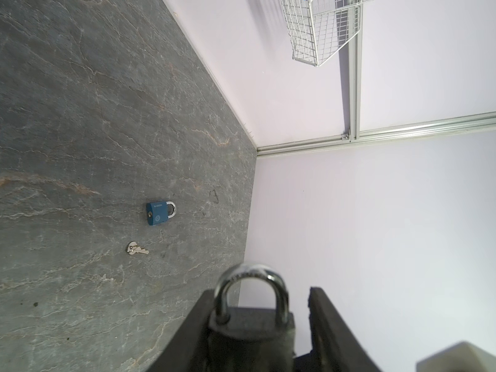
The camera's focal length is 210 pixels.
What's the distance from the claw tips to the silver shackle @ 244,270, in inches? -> 1.2 inches
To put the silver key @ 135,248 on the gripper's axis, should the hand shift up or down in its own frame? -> down
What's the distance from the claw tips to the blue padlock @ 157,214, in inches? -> 13.5 inches
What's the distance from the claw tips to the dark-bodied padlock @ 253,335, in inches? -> 0.9 inches
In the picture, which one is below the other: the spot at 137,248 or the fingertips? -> the fingertips
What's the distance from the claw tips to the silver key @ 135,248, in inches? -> 13.0 inches
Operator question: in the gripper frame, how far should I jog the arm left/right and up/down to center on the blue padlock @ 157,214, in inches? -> 7.2 inches left, 5.2 inches down
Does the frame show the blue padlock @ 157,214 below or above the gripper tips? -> above
